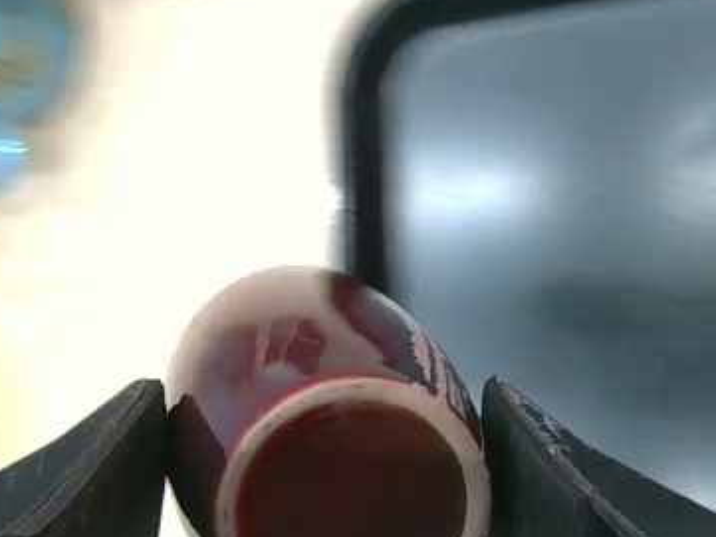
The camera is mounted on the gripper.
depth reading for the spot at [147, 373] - 14.4 inches.
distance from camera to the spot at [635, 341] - 10.1 inches.
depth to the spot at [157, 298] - 14.2 inches.
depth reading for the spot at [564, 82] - 10.4 inches.
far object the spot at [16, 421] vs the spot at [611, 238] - The spot at [16, 421].
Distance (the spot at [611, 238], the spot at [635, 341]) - 1.4 inches.
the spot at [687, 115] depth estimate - 9.7 inches.
